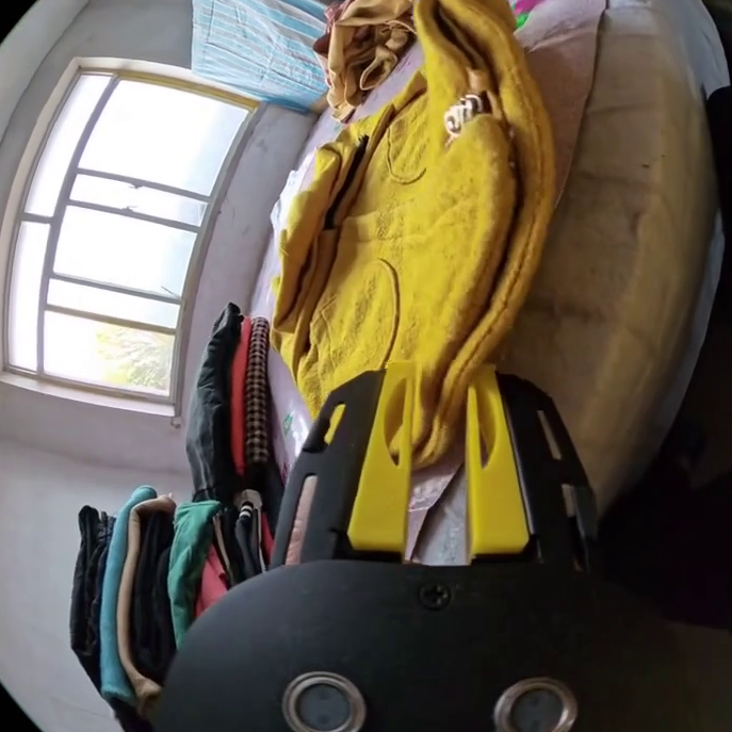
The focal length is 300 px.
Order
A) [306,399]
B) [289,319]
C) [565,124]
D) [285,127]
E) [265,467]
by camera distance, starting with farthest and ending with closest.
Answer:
1. [285,127]
2. [265,467]
3. [289,319]
4. [306,399]
5. [565,124]

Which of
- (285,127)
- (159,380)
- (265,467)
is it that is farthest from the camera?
(159,380)

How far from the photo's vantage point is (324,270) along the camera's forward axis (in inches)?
20.02

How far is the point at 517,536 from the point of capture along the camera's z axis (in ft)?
0.19

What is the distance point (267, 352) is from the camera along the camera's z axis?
97.6cm

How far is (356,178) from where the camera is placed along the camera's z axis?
477 mm

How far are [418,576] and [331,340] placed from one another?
38.6 cm

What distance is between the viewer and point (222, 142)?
180.6cm

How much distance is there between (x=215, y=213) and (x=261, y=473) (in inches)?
77.11

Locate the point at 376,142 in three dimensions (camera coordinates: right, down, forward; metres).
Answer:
(0.001, -0.396, 0.450)

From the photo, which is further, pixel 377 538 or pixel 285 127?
pixel 285 127

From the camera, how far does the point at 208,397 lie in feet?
2.35

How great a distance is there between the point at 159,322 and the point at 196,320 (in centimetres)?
40.9

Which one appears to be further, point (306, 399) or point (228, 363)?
point (228, 363)

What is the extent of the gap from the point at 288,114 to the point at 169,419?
250.0 cm

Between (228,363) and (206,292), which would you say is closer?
(228,363)

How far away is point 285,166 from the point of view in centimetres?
189.4

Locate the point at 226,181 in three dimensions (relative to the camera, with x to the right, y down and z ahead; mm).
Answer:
(-1041, -1271, 1806)

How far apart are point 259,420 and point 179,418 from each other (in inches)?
79.89

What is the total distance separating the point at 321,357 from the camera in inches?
17.30

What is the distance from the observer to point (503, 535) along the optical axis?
0.191 ft

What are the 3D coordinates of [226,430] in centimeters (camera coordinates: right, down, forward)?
(-34.3, 15.3, 68.9)

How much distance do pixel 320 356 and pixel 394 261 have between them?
0.20 metres
